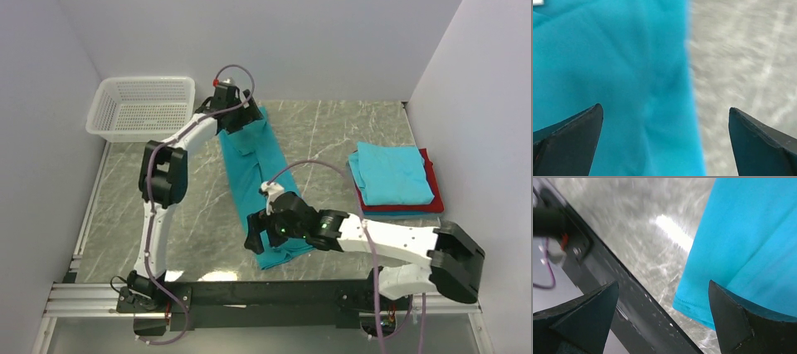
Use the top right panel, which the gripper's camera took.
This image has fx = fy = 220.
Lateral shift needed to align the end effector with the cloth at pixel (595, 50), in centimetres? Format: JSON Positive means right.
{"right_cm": -6.0}
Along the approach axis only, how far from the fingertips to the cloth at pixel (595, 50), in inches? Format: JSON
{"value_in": 2.2}
